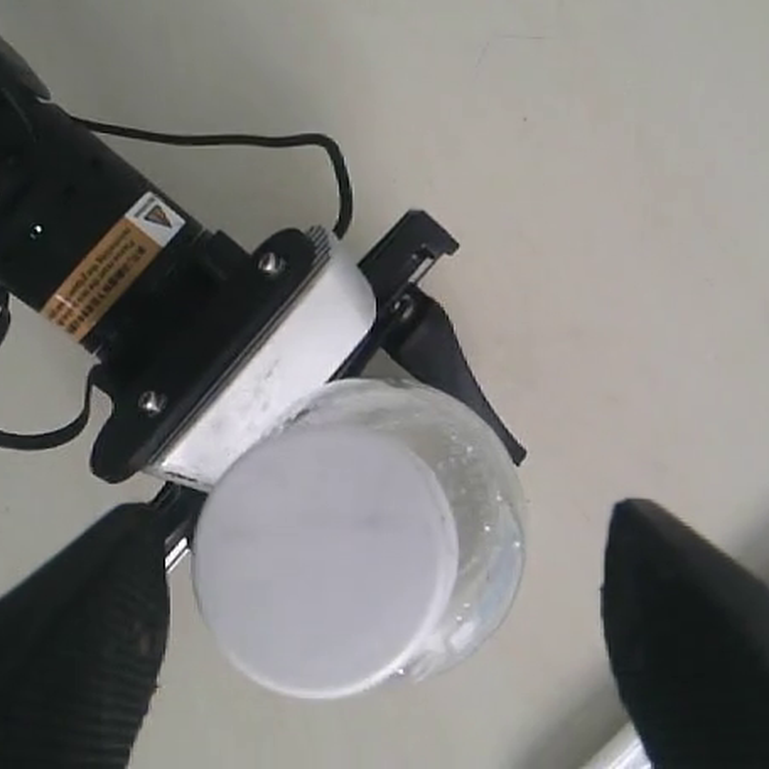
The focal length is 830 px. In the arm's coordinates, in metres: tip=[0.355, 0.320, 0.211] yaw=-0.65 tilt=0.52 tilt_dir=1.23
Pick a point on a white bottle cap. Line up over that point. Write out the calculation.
White bottle cap: pixel (322, 557)
Going straight down, the gripper lands at: (390, 563)
Offset right in the picture ≈ -0.010 m
Offset up in the picture ≈ 0.001 m
Picture right, in the arm's axes = (cos(yaw), sin(yaw)) = (cos(-0.65), sin(-0.65)) = (0.796, -0.605)
Picture up, in the arm's axes = (-sin(yaw), cos(yaw)) = (0.605, 0.796)
Move = offset right * picture right + offset up * picture up = -0.010 * (0.796, -0.605) + 0.001 * (0.605, 0.796) = (-0.007, 0.007) m
Target = tip + move = (0.355, 0.320) + (-0.007, 0.007) = (0.348, 0.327) m
Length of the move = sqrt((-0.007)^2 + 0.007^2) = 0.010 m
Lined up before moving (within 0.02 m)? 0.010 < 0.02, so yes
